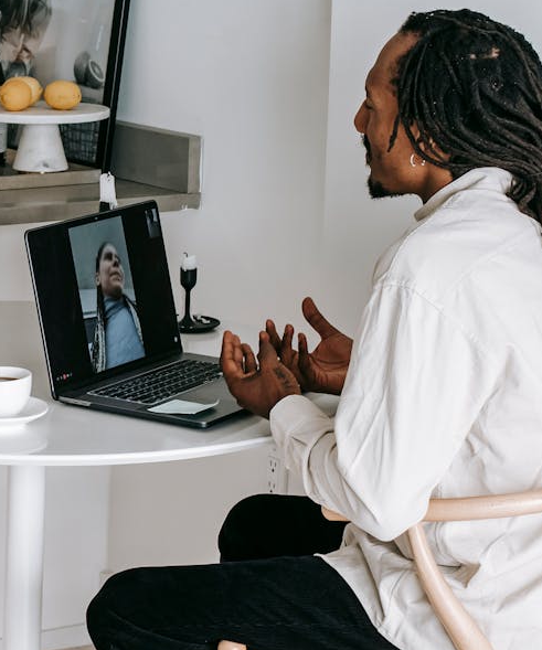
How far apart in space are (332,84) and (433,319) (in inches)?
36.6

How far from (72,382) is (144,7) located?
1185 millimetres

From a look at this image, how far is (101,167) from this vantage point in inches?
116

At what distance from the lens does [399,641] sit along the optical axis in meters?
1.61

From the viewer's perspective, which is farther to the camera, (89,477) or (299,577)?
(89,477)

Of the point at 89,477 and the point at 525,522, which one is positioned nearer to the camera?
the point at 525,522

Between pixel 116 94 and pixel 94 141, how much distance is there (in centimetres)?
13

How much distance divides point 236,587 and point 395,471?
1.00ft

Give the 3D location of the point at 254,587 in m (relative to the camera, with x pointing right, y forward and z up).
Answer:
(-0.02, 1.66, -0.32)

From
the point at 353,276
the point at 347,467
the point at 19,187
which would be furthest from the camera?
the point at 19,187

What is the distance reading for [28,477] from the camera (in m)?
2.03

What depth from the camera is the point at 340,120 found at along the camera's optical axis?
2.31 m

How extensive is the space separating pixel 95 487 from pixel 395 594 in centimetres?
137

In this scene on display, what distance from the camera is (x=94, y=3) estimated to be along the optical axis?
289cm

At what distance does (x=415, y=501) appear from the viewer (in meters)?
1.49

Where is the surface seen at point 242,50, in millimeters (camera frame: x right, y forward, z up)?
(-56, 2587, 530)

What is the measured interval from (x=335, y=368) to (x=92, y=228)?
0.41 m

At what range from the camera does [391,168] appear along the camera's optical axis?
1.70 m

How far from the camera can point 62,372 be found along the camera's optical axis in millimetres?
1870

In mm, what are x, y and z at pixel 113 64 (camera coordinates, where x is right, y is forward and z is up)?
(-334, 2842, 551)

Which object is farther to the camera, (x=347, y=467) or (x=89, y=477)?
(x=89, y=477)

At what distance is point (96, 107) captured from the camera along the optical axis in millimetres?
2851

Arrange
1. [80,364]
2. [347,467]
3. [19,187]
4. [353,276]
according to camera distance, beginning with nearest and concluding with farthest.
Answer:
[347,467] → [80,364] → [353,276] → [19,187]
